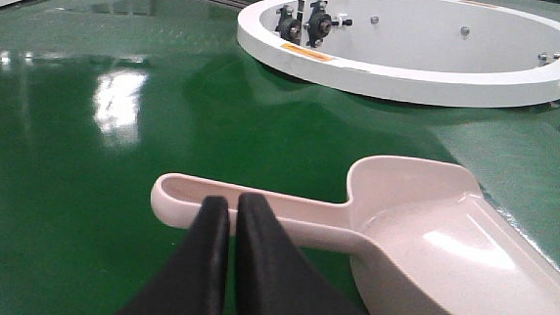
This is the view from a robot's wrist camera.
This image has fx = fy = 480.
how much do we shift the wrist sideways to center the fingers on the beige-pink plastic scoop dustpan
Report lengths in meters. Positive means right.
0.150
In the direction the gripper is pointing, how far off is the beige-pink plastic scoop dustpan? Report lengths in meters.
0.163
